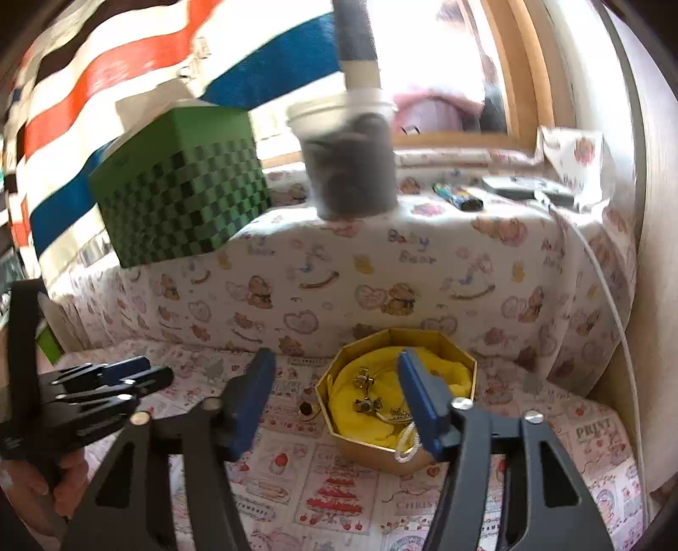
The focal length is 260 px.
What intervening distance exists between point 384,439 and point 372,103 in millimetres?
242

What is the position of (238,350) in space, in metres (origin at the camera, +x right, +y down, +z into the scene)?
(-0.124, 0.081, 0.304)

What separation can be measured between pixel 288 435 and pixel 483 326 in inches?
7.87

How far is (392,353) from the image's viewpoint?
0.733 feet

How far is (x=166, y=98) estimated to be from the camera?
0.178 meters

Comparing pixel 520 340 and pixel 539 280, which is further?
pixel 520 340

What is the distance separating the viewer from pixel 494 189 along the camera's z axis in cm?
19.3

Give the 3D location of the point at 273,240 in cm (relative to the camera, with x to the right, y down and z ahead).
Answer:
(-5.4, -3.8, 21.2)

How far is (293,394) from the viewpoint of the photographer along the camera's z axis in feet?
0.767

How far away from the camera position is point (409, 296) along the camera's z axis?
21.5 centimetres

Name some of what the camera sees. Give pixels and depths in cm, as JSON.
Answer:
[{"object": "box", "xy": [461, 373], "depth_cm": 17.3}]

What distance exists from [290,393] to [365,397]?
8.1 cm

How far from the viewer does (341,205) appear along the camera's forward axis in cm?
20.5

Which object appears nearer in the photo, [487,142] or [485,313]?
[485,313]

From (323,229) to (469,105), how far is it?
1.031 ft

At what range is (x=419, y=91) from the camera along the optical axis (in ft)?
0.895

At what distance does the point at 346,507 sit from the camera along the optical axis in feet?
0.427

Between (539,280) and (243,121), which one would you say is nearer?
(539,280)
